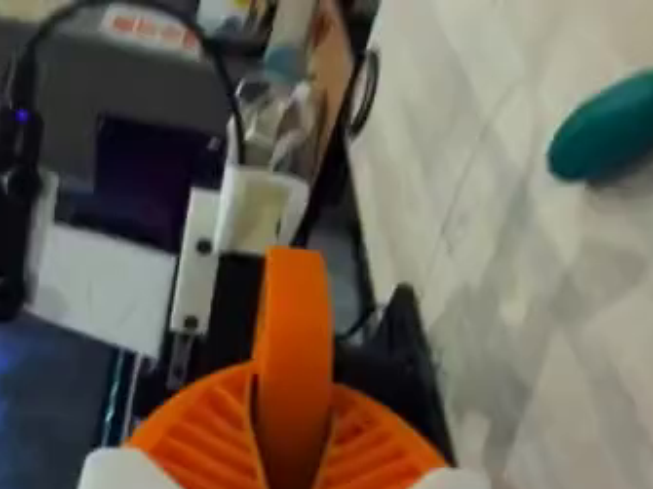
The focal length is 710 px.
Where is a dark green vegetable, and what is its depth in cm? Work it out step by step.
Pixel: (628, 123)
Edge pixels: (606, 88), (650, 155)
Size in the image = sqrt((650 - 606)**2 + (155 - 88)**2) = 80 px
True size ~ 3.5 cm
Distance from the camera = focal length * true size / size in the image = 710 * 3.5 / 80 = 31.1 cm
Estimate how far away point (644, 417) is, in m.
0.29
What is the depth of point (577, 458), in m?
0.33
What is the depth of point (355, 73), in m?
1.32
